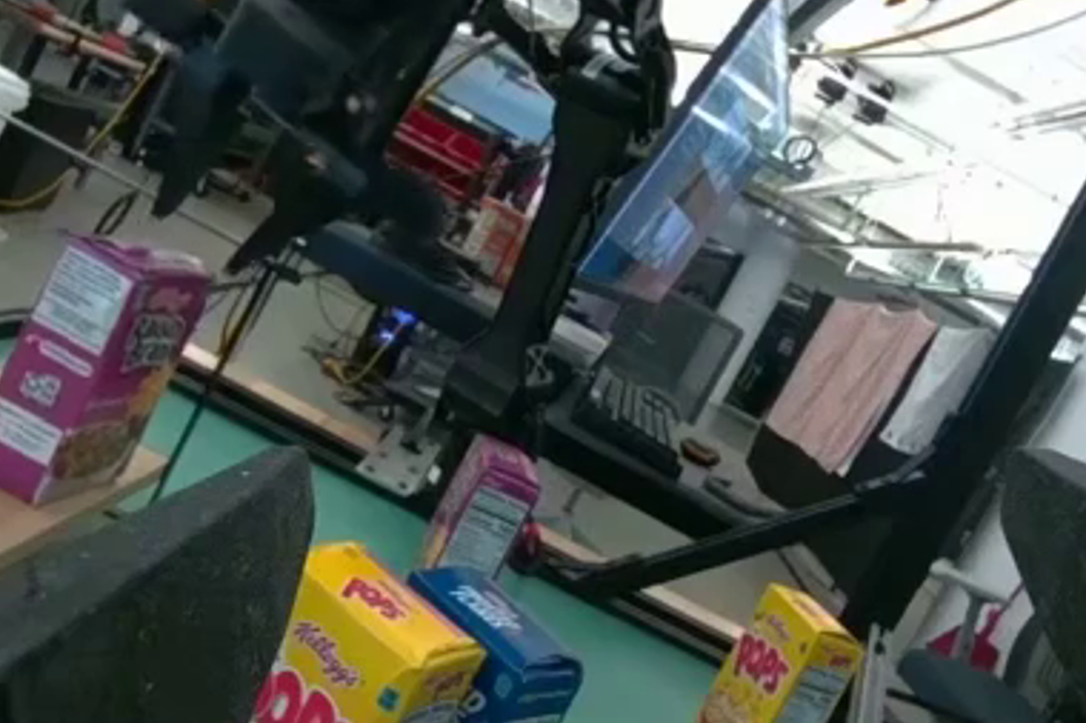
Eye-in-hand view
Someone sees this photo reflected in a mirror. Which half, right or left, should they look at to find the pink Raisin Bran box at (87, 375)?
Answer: Right
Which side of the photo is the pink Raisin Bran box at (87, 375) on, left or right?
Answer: Left
